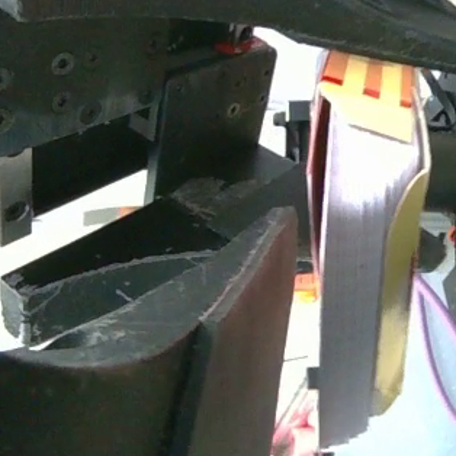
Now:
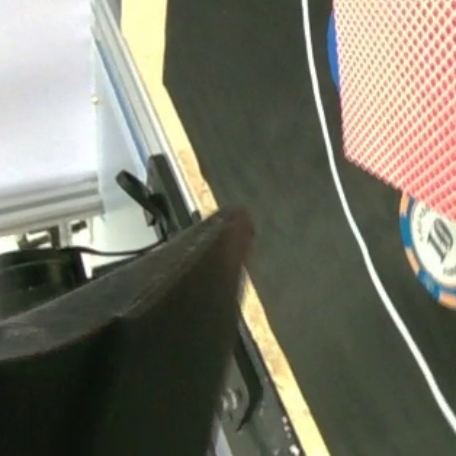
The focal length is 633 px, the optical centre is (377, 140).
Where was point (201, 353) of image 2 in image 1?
on the gripper
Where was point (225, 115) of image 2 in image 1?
out of view
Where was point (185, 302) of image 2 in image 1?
on the gripper
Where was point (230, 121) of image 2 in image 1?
out of view
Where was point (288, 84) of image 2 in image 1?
out of view
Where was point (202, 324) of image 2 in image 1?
on the gripper
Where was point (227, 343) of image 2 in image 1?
on the gripper
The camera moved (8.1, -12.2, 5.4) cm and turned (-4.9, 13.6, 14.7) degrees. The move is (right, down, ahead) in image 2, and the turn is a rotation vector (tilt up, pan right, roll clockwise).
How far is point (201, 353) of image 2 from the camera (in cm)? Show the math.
In image 1: it moves with the camera, so can't triangulate
Depth by eye ≈ 11.5 cm
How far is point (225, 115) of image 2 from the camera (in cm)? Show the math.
In image 1: out of view, so can't triangulate
Depth by eye ≈ 34.9 cm
